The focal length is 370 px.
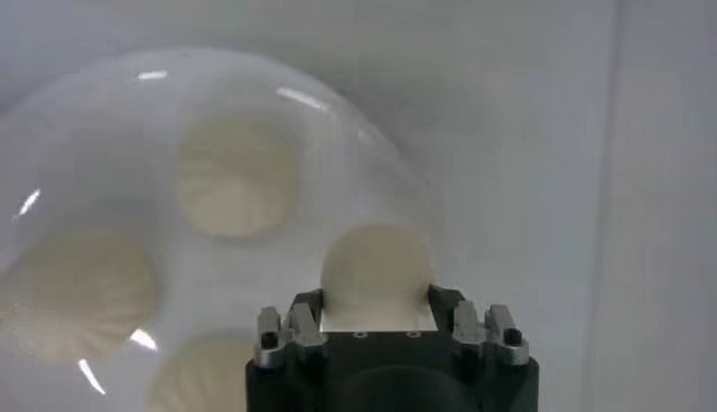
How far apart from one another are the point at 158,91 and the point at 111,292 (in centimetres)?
13.3

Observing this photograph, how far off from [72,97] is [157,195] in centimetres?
7.2

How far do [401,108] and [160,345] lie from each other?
0.828 ft

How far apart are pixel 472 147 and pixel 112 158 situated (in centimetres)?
27.4

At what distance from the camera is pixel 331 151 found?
0.270m

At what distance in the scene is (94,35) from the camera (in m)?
0.239

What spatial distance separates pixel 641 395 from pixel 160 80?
53.0 centimetres

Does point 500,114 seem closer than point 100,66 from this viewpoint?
No

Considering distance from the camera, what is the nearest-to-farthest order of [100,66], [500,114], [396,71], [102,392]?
[100,66] < [102,392] < [396,71] < [500,114]

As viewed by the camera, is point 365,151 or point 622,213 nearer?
point 365,151

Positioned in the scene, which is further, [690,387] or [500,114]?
[690,387]

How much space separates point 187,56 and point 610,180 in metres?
0.394

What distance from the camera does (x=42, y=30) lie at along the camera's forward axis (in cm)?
23.1

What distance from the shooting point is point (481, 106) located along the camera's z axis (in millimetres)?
327

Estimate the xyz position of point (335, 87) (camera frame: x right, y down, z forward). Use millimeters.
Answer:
(-20, -98, 288)

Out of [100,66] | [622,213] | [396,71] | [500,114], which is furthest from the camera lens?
[622,213]

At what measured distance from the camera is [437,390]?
12.8cm

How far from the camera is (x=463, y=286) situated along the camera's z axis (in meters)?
0.325

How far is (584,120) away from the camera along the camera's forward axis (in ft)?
1.186

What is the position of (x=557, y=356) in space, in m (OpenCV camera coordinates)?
(0.193, 0.142, 0.361)

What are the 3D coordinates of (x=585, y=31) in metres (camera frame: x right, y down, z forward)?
(0.221, -0.178, 0.360)

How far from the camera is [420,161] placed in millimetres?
311

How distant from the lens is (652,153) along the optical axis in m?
0.386
